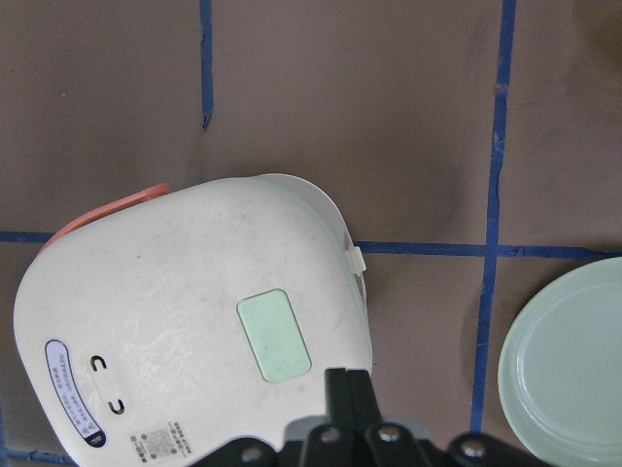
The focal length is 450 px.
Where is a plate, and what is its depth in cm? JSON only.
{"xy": [560, 364], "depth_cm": 38.2}
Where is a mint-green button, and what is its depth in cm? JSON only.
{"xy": [266, 313], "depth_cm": 21.7}
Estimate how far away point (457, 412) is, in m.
0.412
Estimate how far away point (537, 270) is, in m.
0.381
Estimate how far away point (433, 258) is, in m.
0.389
